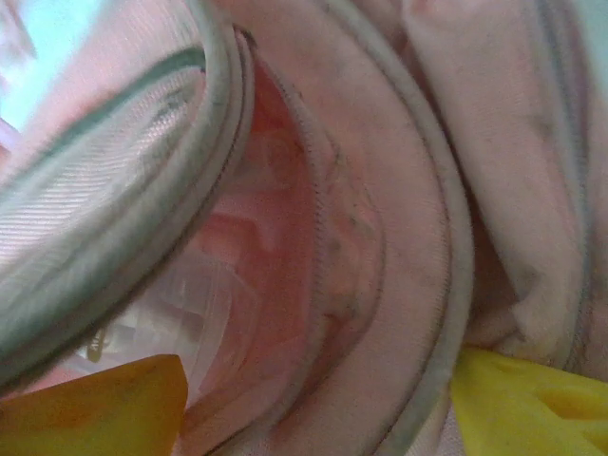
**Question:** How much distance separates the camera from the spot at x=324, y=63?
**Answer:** about 103 millimeters

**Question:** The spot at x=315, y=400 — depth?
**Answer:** about 87 millimeters

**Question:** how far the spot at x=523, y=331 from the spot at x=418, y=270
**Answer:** about 26 millimeters

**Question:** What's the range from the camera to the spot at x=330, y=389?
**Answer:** about 87 millimeters

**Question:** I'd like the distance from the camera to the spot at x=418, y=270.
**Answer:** about 89 millimeters

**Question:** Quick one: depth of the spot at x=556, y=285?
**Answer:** about 83 millimeters

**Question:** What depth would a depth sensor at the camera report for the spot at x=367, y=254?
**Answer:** about 91 millimeters

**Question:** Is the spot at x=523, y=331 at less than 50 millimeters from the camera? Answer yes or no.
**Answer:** no

